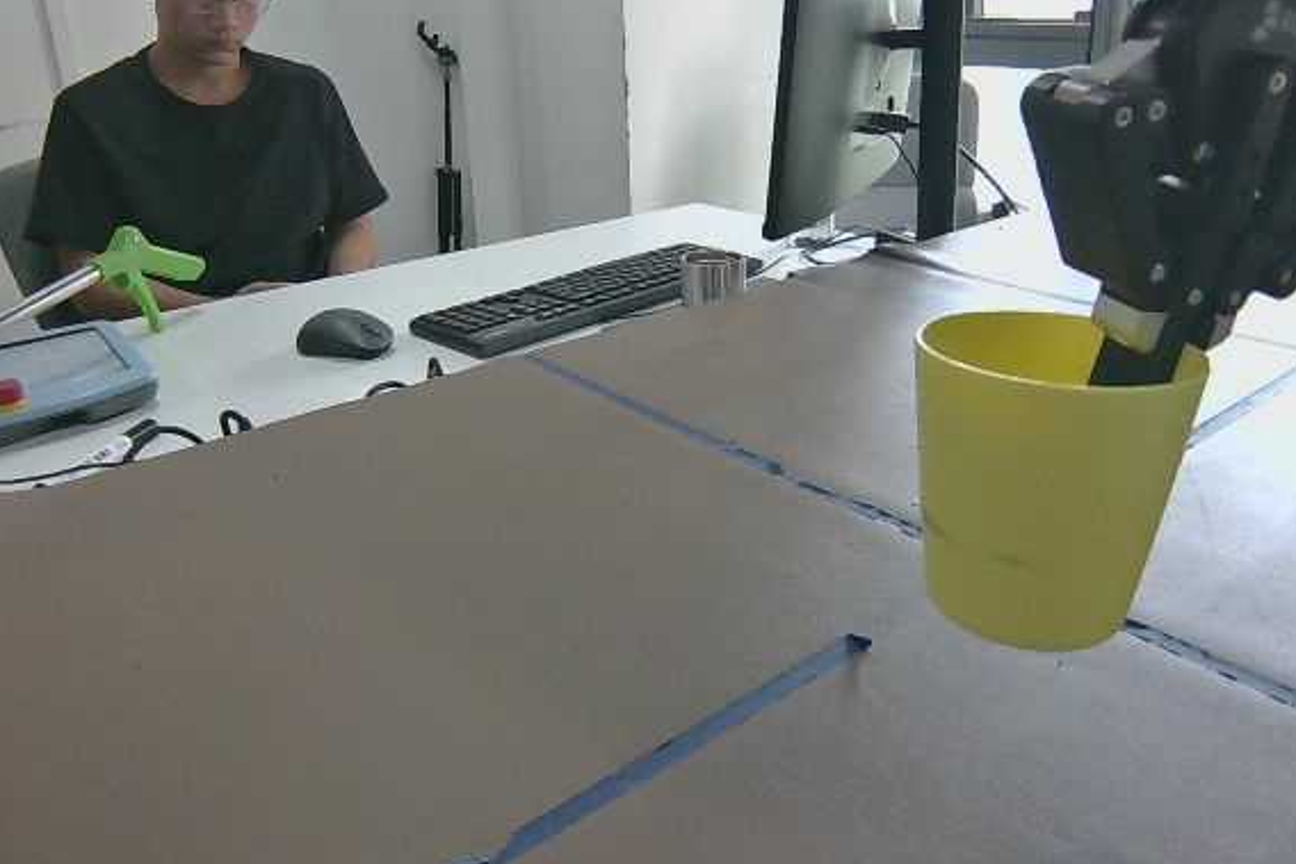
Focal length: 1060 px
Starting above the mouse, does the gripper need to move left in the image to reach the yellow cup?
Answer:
No.
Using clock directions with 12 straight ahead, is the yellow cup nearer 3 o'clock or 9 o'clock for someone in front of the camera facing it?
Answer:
9 o'clock.
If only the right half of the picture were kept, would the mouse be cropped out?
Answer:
Yes.
